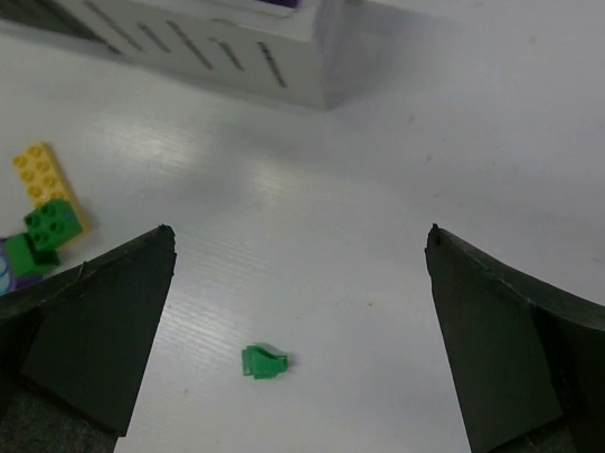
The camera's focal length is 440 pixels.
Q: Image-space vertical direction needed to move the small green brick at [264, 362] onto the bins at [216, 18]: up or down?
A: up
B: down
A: A
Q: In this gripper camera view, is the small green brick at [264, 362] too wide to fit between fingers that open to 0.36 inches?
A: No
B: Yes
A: B
